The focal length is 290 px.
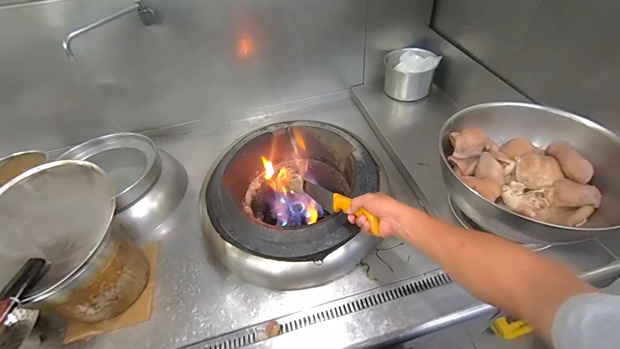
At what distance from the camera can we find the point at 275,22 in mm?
1053

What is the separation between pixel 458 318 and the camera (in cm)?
64.4

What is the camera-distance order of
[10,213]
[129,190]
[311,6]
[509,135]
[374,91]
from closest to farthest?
[10,213], [509,135], [129,190], [311,6], [374,91]

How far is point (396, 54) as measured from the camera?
111.0cm

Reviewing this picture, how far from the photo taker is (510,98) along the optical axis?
0.84 m

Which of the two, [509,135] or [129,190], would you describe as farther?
[129,190]

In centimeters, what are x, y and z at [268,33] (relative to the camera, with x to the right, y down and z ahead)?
(-14.8, -51.1, 106.9)

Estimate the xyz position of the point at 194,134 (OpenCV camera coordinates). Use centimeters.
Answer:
(-47.0, -16.4, 121.1)

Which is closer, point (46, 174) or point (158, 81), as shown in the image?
point (46, 174)

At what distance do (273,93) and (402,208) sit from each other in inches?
33.31

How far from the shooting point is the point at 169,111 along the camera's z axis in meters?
1.14

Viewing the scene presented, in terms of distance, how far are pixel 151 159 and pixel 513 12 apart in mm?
1129

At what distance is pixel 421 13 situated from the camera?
1089 mm

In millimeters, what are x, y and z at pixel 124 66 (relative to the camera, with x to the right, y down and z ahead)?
(-628, -365, 1016)

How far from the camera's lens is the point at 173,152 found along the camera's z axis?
1164mm

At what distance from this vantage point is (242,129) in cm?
126.4

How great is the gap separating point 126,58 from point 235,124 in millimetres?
427

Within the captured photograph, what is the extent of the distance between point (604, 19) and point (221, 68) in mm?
1065

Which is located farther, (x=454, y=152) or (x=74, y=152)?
(x=74, y=152)

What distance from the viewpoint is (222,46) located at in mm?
1053

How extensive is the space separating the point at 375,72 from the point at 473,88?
37.1cm

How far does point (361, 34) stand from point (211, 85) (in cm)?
60.3

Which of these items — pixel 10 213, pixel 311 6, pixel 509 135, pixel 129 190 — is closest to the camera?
pixel 10 213
